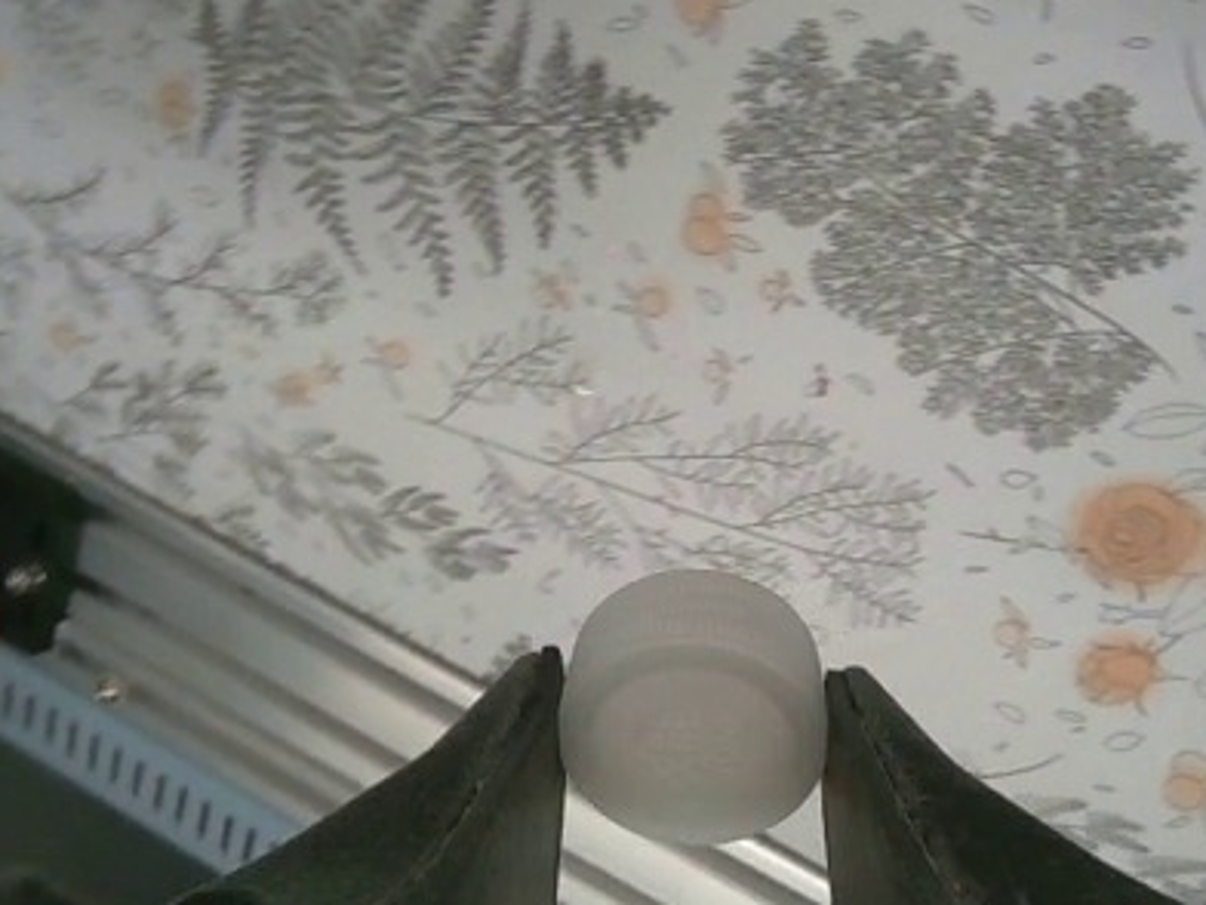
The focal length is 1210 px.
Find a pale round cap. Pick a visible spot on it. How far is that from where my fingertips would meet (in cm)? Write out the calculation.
Where the fingertips would meet: at (696, 683), depth ≈ 14.9 cm
Pale round cap: at (693, 687), depth ≈ 13.7 cm
Forward = object depth - fingertip depth = 13.7 - 14.9 = -1.2 cm
Right of the fingertips ≈ 0.0 cm
Down from the fingertips ≈ -0.1 cm
Straight-line distance = sqrt(forward^2 + right^2 + down^2) = sqrt((-1.2)^2 + 0.0^2 + (-0.1)^2) = 1.2 cm
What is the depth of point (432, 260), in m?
0.37
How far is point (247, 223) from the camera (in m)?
0.39
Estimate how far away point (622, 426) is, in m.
0.36
